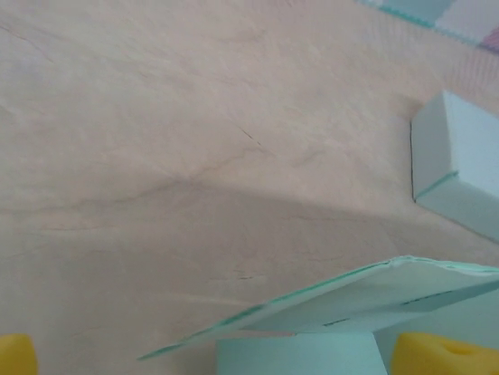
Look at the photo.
Along the approach direction, how far must the gripper still advance to reach the paper box seen at (346,346)? (Unit: centimeters)
Answer: 7 cm along the approach axis.
How far does the TCP still need to travel forward to reach the level of the teal box seen at (456,138)? (Unit: centimeters)
Answer: Around 22 cm to go.
Say the move that gets the fingers lined up with the teal box seen at (456,138). (Unit: centimeters)
Answer: 20 cm to the right and 1 cm up.
Is the paper box seen at (346,346) further left than the gripper is?
Answer: No.
